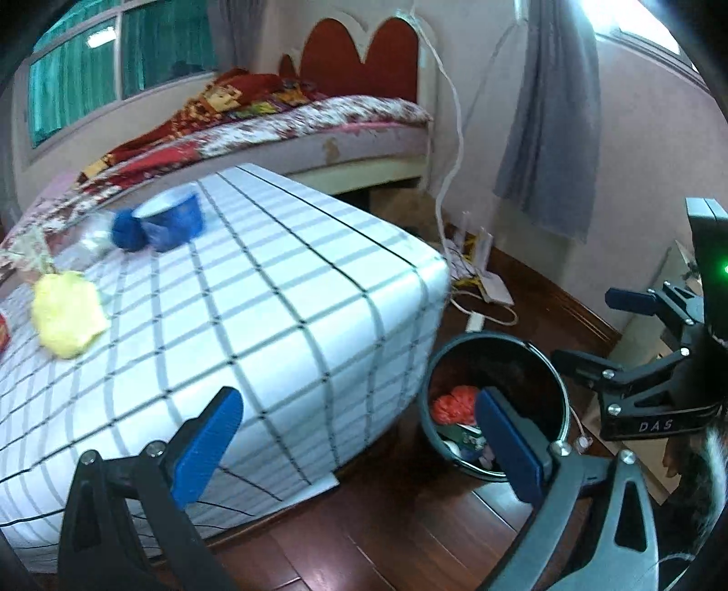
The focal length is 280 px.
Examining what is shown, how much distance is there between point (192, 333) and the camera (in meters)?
0.16

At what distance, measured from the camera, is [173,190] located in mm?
265

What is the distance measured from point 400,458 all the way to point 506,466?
47.6 cm

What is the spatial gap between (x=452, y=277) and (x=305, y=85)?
1302 mm

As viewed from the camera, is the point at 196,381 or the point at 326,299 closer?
the point at 196,381

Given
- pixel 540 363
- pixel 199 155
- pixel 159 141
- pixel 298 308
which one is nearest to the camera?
pixel 298 308

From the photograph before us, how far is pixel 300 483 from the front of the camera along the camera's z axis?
28.9 cm

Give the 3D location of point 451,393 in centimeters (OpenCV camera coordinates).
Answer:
(17.7, 15.6, 47.7)

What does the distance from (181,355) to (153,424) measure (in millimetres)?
47

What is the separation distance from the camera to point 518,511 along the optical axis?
37.3 cm

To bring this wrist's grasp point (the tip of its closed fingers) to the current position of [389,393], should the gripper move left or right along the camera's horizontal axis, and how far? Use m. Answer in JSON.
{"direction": "right", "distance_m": 0.034}

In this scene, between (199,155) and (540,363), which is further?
(199,155)

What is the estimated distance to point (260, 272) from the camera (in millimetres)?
203

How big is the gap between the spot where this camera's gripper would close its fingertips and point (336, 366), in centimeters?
4.4

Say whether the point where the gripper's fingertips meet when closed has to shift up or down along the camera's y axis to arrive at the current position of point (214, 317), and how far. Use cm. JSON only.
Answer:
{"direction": "up", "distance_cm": 3.0}

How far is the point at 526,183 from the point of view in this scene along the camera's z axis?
1.912 ft

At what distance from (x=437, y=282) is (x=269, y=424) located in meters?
0.16

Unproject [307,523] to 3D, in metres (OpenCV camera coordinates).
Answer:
(-0.087, 0.388, 0.388)

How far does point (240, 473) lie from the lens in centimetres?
17.3

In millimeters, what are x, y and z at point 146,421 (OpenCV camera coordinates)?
(-118, 63, 115)

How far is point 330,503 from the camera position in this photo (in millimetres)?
421

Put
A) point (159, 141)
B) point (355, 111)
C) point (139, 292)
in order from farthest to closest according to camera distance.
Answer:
1. point (159, 141)
2. point (355, 111)
3. point (139, 292)

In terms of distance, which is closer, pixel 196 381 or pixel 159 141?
pixel 196 381

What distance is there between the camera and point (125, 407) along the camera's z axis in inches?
4.53

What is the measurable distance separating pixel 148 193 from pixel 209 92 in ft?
4.08

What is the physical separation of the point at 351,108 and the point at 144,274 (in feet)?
2.54

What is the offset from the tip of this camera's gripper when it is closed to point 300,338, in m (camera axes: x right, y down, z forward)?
(-0.032, -0.018, 0.028)
